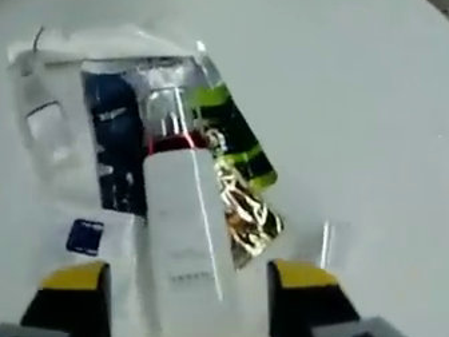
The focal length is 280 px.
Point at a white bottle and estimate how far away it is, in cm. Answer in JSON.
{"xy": [197, 301], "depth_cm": 10.8}
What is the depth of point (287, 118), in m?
0.223
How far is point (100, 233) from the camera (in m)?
0.158
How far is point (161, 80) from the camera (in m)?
0.233
